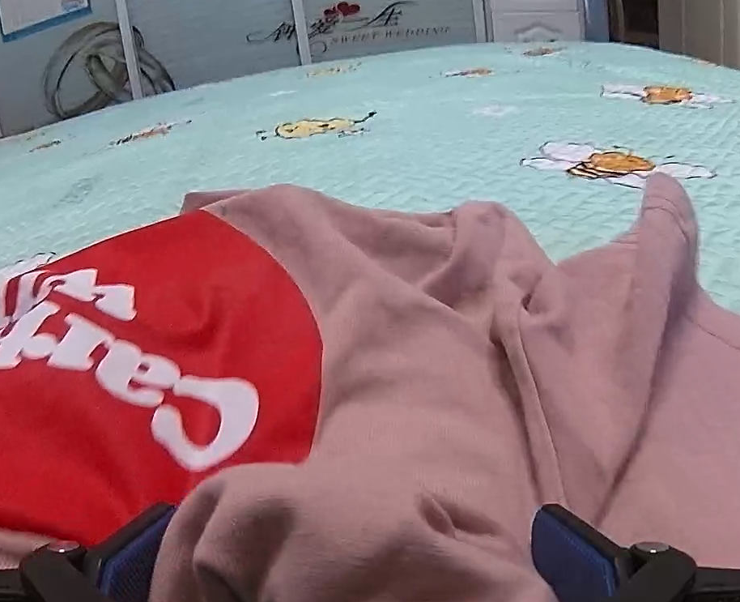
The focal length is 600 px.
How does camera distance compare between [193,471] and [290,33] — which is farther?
[290,33]

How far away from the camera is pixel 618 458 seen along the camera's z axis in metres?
0.13

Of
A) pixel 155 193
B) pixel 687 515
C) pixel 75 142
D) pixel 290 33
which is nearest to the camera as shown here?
pixel 687 515

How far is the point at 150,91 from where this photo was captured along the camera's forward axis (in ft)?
7.25

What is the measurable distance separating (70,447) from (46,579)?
7.4 cm

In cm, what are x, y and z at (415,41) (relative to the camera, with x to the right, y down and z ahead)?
(17.4, -100.2, 217.6)

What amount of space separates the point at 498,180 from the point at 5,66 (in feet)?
8.10

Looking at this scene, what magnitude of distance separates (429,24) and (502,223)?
85.86 inches

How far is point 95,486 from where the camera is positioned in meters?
0.13

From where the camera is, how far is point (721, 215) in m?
0.33

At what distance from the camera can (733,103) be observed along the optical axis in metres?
0.67

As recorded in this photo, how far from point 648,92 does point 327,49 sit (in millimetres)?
1688

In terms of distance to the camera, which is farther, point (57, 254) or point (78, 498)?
point (57, 254)

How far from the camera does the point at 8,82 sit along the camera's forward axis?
82.46 inches

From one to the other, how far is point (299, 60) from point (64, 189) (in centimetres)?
176.9

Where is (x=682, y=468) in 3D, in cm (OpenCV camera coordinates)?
(7.9, 4.0, 13.4)

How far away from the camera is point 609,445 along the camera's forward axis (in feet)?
0.45

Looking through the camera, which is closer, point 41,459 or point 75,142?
point 41,459

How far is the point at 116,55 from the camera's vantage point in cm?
211.9

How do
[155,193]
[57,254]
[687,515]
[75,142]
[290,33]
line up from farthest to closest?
[290,33]
[75,142]
[155,193]
[57,254]
[687,515]

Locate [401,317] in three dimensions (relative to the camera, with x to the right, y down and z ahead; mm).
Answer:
(9, 5, 180)

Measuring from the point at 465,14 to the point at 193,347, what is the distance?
2.30 metres

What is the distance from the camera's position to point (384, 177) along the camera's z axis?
1.503ft
